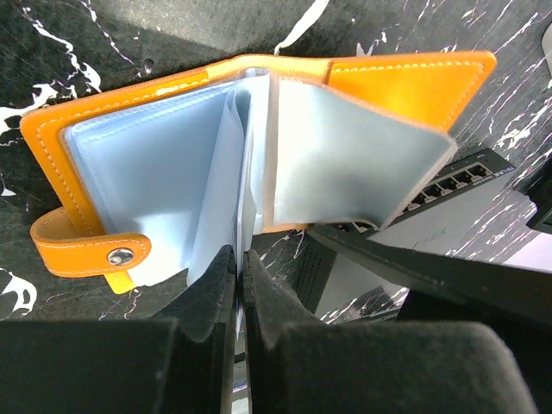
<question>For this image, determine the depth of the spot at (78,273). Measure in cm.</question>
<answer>13.6</answer>
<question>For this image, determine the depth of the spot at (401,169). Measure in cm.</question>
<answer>18.2</answer>
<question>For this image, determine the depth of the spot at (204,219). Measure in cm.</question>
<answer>15.9</answer>
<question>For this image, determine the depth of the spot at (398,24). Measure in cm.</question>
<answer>15.2</answer>
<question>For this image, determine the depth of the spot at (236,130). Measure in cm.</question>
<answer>13.0</answer>
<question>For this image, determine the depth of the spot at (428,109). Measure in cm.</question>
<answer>15.2</answer>
